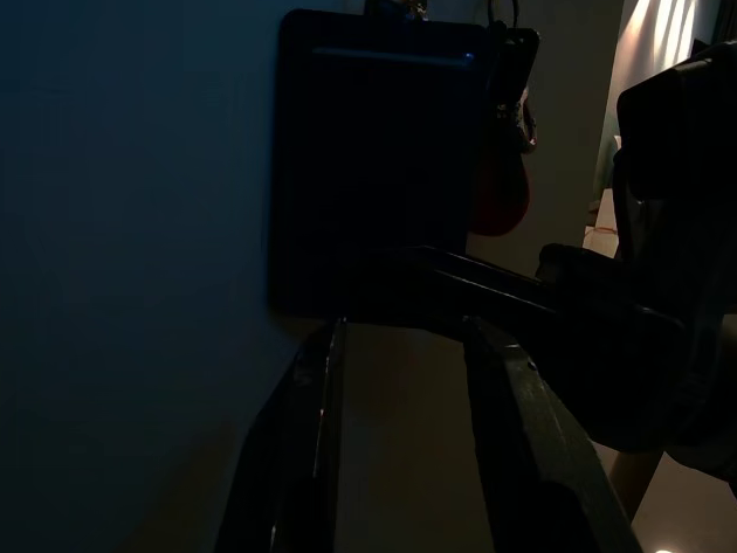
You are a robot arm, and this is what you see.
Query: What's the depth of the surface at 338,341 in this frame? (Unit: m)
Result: Approximately 0.099 m
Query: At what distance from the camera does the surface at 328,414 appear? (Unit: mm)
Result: Approximately 77 mm
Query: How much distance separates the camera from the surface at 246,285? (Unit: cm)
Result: Approximately 17.1 cm
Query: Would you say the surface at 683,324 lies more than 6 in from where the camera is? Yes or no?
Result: No
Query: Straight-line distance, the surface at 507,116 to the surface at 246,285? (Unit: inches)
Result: Approximately 5.6 in
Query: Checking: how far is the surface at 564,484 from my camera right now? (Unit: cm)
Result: Approximately 6.4 cm
